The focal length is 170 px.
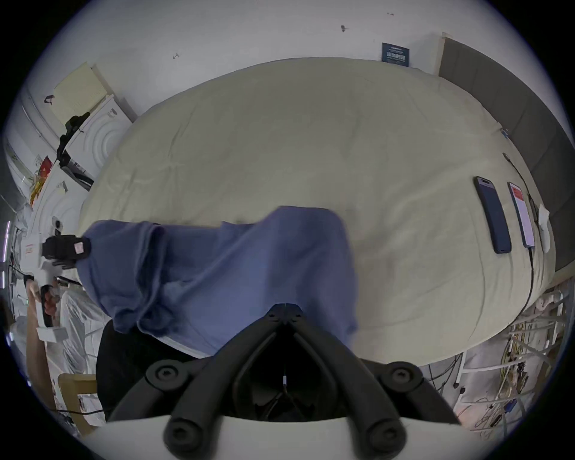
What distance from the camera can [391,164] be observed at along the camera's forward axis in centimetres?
21.5

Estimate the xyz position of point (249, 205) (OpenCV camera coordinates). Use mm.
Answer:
(-52, -34, 226)

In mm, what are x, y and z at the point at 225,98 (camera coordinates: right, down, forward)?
(-196, -413, 405)

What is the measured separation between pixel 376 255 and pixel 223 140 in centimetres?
33.6

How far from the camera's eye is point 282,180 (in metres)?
0.233

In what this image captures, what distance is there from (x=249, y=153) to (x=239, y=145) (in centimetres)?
3.7

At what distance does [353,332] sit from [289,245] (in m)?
0.121

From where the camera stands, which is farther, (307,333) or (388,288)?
(388,288)

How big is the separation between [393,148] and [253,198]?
9.54 inches

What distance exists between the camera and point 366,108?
0.277 m

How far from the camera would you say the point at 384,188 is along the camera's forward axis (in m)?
0.203

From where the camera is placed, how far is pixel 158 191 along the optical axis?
27.8 centimetres

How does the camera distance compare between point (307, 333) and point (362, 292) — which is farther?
point (362, 292)

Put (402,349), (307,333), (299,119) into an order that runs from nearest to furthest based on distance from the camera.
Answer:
(307,333)
(402,349)
(299,119)

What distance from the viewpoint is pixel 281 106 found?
0.317m

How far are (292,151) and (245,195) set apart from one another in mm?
104

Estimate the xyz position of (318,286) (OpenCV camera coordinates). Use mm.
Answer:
(33, 60, 173)

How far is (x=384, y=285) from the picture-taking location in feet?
0.526

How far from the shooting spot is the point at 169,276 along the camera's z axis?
210 mm

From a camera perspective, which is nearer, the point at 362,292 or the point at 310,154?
the point at 362,292

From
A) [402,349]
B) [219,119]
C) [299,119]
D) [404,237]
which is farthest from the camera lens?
[219,119]

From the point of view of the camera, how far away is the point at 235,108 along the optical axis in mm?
353

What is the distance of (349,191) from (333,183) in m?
0.024
